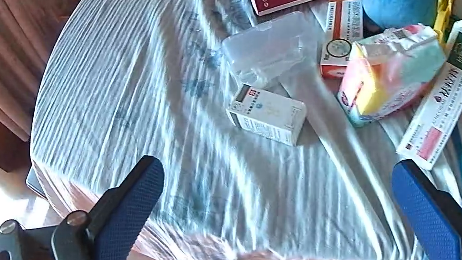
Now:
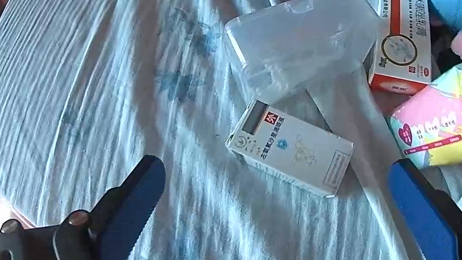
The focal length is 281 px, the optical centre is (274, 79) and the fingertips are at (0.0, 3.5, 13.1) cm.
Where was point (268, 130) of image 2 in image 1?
[251, 99]
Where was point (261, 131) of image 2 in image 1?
[246, 100]
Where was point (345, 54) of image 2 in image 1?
[305, 59]
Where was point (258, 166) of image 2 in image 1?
[247, 123]
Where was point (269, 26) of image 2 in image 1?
[249, 41]
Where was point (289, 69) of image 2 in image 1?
[267, 69]
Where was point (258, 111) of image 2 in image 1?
[245, 90]
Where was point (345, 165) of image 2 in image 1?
[300, 116]
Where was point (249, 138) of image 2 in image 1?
[240, 104]
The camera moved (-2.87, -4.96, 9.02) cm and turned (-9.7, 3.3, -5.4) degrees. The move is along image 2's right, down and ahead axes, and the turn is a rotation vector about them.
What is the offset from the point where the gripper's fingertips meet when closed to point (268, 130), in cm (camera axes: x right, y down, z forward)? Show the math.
Same point in image 1: (251, 99)
Lens distortion: small
Corrected for the turn = (251, 99) rotated by (9.7, -3.3, 5.4) degrees = (235, 48)
Parallax in y = 48 - 130 = -82 px
Pixels from centre = 48 - 79 = -31 px
Depth = (focal length * move down - pixels from centre * move ahead) / parallax = (281 * (-4.96) - (-31) * 9.02) / (-82) = (-1393.76 - (-279.62)) / (-82) = -1114.14 / (-82) = 13.6 cm
Right of the camera = (x - centre x) * depth / focal length = (268 - 274) * 13.6 / 281 = -0.3 cm
Down from the camera = (y - centre y) * depth / focal length = (130 - 79) * 13.6 / 281 = 2.5 cm
From the fingertips = (right, down, depth) - fingertips = (-0.3, 2.5, 13.6) - (0.0, 3.5, 13.1) = (-0.3, -1.0, 0.5) cm
Between the fingers? maybe
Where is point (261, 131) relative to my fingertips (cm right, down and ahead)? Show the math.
Same point in image 1: (246, 100)
Lens distortion: small
Corrected for the turn = (246, 100) rotated by (9.7, -3.3, 5.4) degrees = (230, 49)
Parallax in y = 49 - 131 = -82 px
Pixels from centre = 49 - 79 = -30 px
Depth = (focal length * move down - pixels from centre * move ahead) / parallax = (281 * (-4.96) - (-30) * 9.02) / (-82) = (-1393.76 - (-270.6)) / (-82) = -1123.16 / (-82) = 13.7 cm
Right of the camera = (x - centre x) * depth / focal length = (261 - 274) * 13.7 / 281 = -0.6 cm
Down from the camera = (y - centre y) * depth / focal length = (131 - 79) * 13.7 / 281 = 2.5 cm
From the fingertips = (right, down, depth) - fingertips = (-0.6, 2.5, 13.7) - (0.0, 3.5, 13.1) = (-0.6, -1.0, 0.6) cm
Between the fingers? maybe
